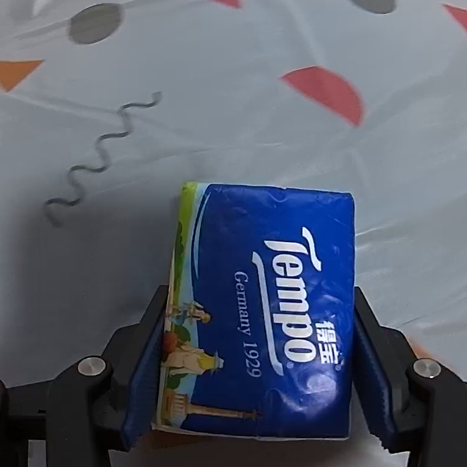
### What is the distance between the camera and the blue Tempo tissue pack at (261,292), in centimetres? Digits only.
9.5

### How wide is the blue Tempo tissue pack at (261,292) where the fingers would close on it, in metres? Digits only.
0.050

